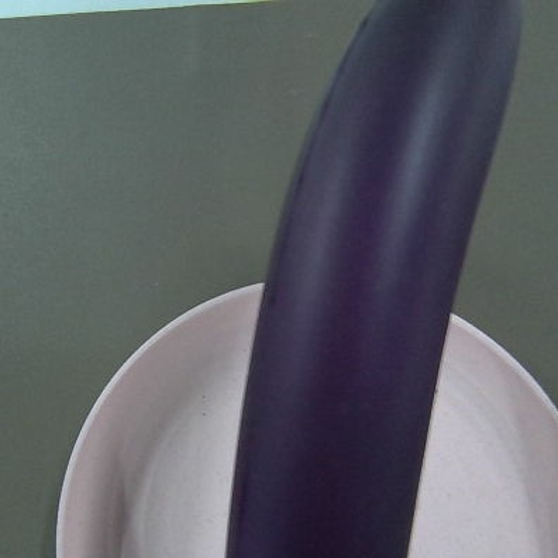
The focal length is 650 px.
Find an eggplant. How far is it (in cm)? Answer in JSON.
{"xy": [396, 155], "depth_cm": 7.3}
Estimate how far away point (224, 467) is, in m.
0.277
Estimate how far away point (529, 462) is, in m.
0.245
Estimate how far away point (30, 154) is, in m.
0.319
